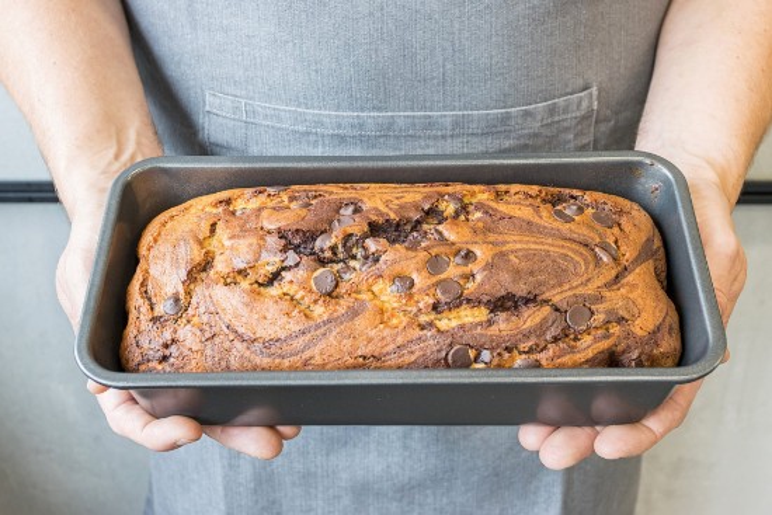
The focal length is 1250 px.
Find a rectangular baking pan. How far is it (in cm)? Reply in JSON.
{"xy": [402, 388], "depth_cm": 53.6}
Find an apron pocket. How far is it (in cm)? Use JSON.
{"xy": [396, 129], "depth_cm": 67.3}
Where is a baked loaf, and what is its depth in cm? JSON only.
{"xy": [399, 281], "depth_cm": 57.5}
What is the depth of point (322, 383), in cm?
53.2
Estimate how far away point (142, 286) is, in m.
0.588
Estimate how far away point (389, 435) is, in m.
0.736
